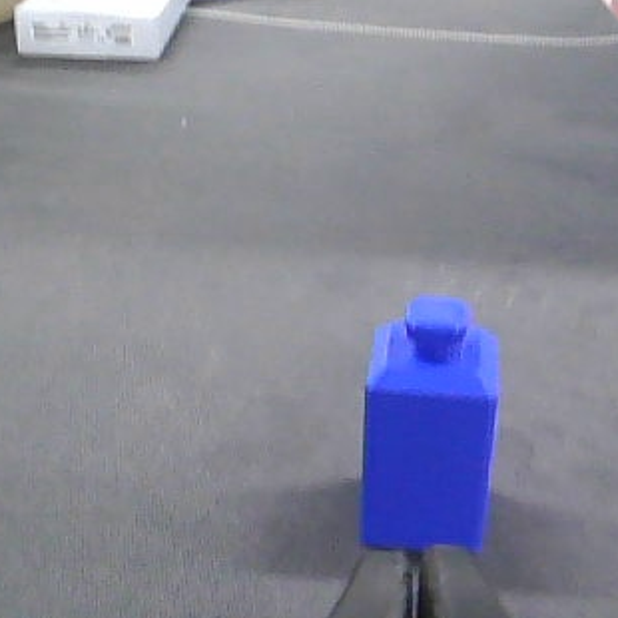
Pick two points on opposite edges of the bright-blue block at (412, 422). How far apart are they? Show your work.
Actual size ≈ 4.5 cm
Opposite edges: (366, 421), (495, 426)
Apparent size = sqrt((495 - 366)^2 + (426 - 421)^2) = 129 px
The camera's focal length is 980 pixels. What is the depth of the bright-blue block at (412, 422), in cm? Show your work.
Distance = focal length * actual size / apparent size = 980 * 4.5 / 129 = 34.2 cm
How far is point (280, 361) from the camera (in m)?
0.499
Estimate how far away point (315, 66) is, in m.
1.073
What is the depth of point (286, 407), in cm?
46.0
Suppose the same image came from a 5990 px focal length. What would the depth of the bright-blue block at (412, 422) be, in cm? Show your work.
Distance = focal length * actual size / apparent size = 5990 * 4.5 / 129 = 209.0 cm
